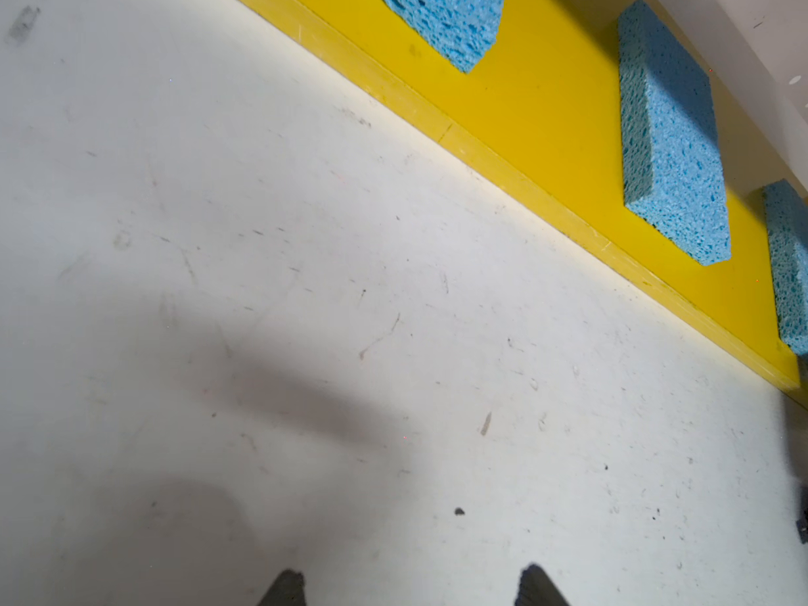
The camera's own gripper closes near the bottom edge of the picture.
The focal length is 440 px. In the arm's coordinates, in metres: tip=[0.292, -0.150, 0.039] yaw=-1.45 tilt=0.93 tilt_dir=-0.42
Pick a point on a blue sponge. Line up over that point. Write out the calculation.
Blue sponge: pixel (672, 165)
Where the gripper would land: (348, 562)
Offset right in the image ~ 0.151 m
Offset up in the image ~ 0.156 m
Image right, in the arm's axes = (cos(yaw), sin(yaw)) = (cos(-1.45), sin(-1.45)) = (0.121, -0.993)
Image up, in the arm's axes = (-sin(yaw), cos(yaw)) = (0.993, 0.121)
Move = offset right * image right + offset up * image up = 0.151 * (0.121, -0.993) + 0.156 * (0.993, 0.121) = (0.173, -0.131) m
Goal = tip + move = (0.292, -0.150) + (0.173, -0.131) = (0.465, -0.281) m
Distance to move = sqrt(0.173**2 + (-0.131)**2) = 0.217 m
Already lined up (within 0.02 m)? 0.217 >= 0.02, so no
